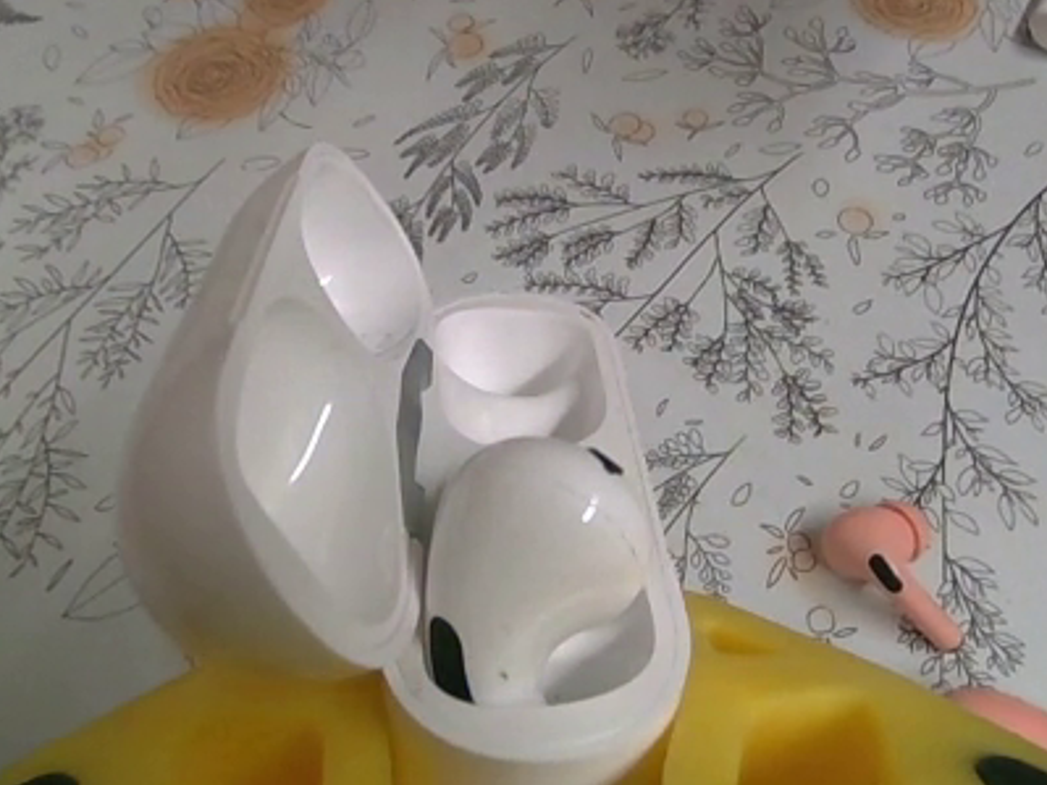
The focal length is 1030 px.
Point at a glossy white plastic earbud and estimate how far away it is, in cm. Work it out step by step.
Position in the image: (539, 531)
Endpoints: (426, 571), (646, 571)
Size in pixels = 646 - 426 = 220 px
Physical size: about 1.5 cm
Depth = focal length * physical size / size in pixels = 1030 * 1.5 / 220 = 7.0 cm
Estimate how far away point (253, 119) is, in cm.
30.6
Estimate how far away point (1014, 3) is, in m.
0.318
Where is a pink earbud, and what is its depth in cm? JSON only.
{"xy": [872, 544], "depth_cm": 20.3}
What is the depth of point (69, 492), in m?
0.234
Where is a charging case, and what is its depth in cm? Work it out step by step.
Position in the image: (318, 400)
Endpoints: (200, 293), (662, 756)
Size in pixels = sqrt((662 - 200)^2 + (756 - 293)^2) = 654 px
Physical size: about 4.4 cm
Depth = focal length * physical size / size in pixels = 1030 * 4.4 / 654 = 6.9 cm
